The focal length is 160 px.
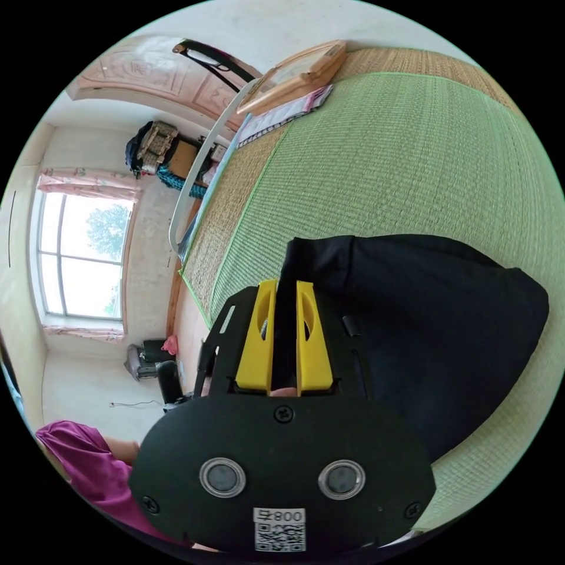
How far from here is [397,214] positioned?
0.193m

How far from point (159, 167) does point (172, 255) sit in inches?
70.13

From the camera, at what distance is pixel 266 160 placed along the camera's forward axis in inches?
16.14

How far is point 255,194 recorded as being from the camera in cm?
42.0

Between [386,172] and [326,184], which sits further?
[326,184]

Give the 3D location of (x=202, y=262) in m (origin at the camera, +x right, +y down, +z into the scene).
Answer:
(-0.330, -0.095, 0.598)

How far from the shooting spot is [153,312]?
120.76 inches

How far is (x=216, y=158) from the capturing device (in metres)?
1.704

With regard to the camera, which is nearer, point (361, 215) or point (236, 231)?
point (361, 215)

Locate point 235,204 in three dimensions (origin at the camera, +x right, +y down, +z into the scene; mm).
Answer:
(-169, -269, 490)

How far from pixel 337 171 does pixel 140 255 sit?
3.627m

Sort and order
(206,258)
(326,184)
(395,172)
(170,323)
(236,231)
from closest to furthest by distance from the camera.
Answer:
(395,172) < (326,184) < (236,231) < (206,258) < (170,323)

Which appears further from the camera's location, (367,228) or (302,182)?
(302,182)

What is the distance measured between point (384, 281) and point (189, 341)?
3.402 meters

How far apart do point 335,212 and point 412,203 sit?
12.7 centimetres

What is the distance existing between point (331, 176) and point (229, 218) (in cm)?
36.2

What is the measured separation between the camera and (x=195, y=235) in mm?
698

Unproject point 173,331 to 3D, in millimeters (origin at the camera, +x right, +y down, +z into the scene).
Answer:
(-2888, 1137, 3546)

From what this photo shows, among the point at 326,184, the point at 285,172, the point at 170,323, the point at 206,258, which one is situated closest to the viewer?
the point at 326,184

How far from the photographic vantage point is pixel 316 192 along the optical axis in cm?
28.8

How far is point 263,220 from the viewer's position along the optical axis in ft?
1.252

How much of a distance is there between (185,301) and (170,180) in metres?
2.246

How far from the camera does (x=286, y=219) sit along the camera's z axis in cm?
33.3
